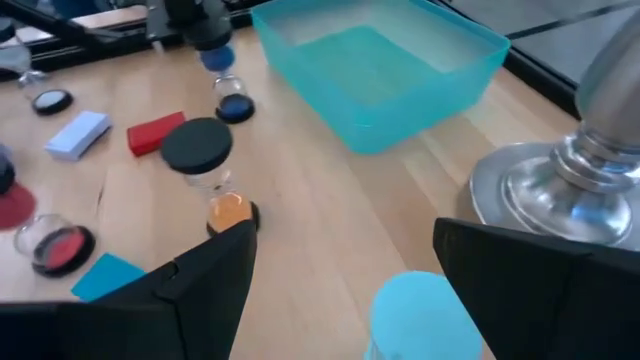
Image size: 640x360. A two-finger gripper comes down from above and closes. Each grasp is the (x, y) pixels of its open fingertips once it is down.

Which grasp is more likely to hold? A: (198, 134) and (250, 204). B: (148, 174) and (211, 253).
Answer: A

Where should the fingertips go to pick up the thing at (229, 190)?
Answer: [[164, 192], [254, 152]]

